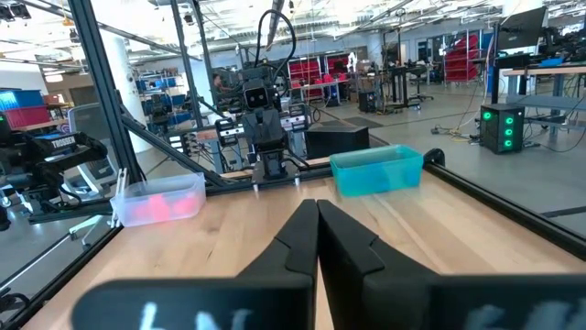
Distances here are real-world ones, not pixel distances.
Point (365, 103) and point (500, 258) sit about 532 cm from each other.
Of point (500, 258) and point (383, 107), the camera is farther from point (383, 107).
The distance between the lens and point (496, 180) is 266 cm.
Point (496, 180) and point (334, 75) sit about 326 cm from each other.
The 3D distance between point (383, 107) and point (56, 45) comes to 519 cm.
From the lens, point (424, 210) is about 53 cm away.
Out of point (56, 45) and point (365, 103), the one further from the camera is point (365, 103).
